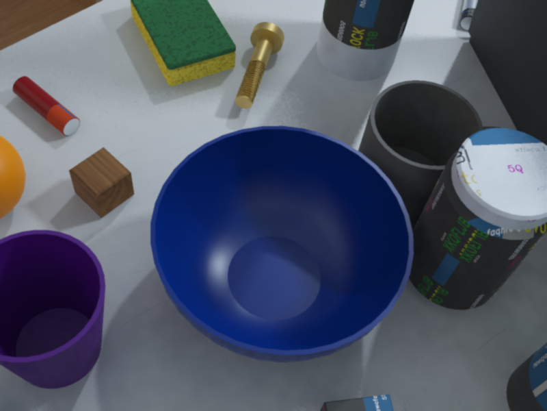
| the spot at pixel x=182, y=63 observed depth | 589 mm |
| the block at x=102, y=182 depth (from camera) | 509 mm |
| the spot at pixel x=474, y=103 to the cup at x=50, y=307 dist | 410 mm |
